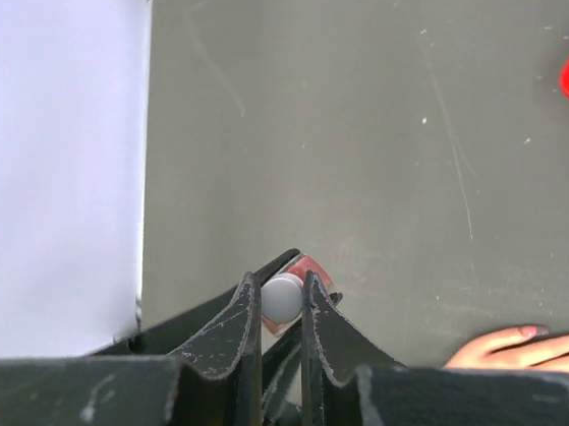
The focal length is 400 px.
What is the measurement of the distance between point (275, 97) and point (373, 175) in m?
0.200

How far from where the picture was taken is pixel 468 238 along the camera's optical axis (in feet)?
1.465

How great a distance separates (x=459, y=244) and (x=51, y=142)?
26.36 inches

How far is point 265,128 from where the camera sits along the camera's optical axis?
2.013 feet

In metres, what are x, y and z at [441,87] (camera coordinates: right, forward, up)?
(0.185, 0.467, 0.148)

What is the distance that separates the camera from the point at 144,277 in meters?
0.773

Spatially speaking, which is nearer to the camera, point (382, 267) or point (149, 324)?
point (382, 267)

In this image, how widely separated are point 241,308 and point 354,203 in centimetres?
43.7

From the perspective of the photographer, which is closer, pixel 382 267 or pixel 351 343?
pixel 351 343

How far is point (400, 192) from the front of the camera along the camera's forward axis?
0.493 metres

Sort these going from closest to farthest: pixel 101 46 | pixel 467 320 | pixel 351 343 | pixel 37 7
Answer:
1. pixel 351 343
2. pixel 467 320
3. pixel 37 7
4. pixel 101 46

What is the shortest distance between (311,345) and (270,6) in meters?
0.630

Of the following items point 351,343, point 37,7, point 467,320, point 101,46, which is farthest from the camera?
point 101,46

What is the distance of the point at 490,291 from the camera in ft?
1.418

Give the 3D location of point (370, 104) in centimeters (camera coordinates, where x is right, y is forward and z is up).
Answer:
(11.1, 51.8, 14.1)

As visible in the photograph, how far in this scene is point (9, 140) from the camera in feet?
2.117

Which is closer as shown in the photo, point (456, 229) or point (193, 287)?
point (456, 229)

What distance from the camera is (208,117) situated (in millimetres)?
681

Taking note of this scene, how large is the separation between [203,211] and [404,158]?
35.2 centimetres

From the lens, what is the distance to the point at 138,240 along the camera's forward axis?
799 millimetres

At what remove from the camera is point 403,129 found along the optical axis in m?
0.492

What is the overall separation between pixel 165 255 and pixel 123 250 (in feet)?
0.440

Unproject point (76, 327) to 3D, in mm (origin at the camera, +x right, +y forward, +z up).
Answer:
(-389, 747, -216)
